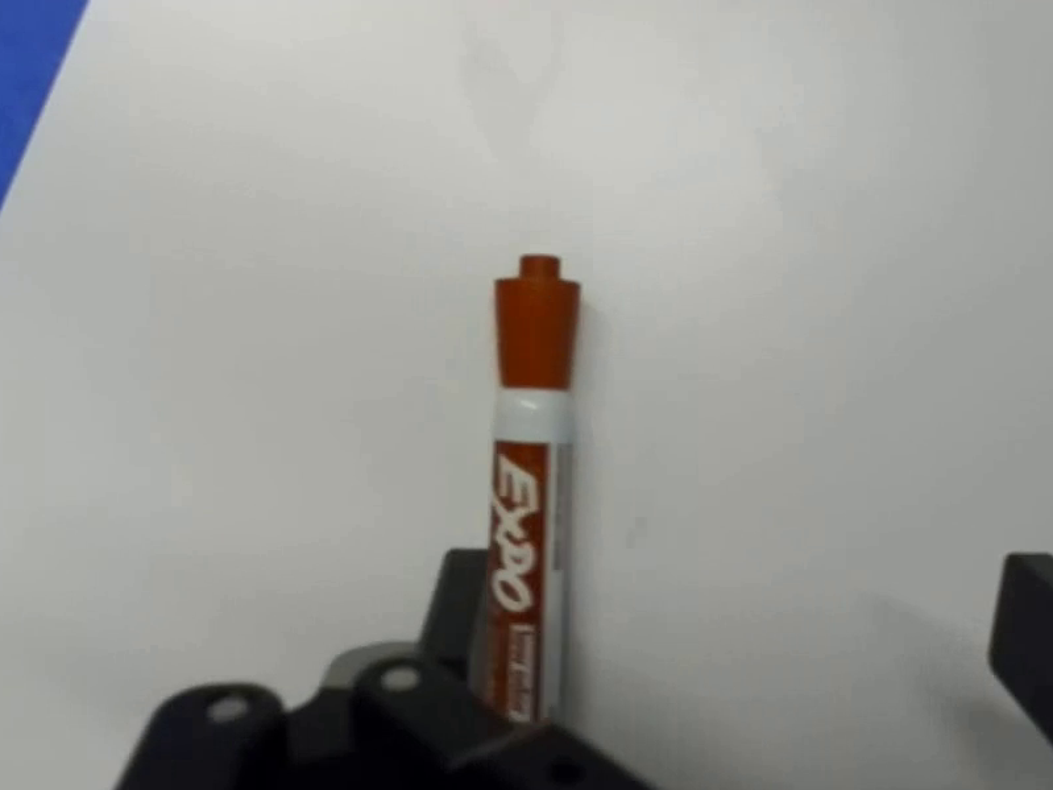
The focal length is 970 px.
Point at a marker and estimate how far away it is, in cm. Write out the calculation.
Location: (535, 298)
Edge pixels: (492, 487), (569, 490)
Size in pixels = √((569 - 492)² + (490 - 487)²) = 77 px
Physical size ≈ 1.7 cm
Depth = focal length · physical size / size in pixels = 970 · 1.7 / 77 = 21.4 cm
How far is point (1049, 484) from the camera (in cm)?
21.8
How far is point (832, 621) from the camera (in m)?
0.222
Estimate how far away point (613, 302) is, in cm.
21.6
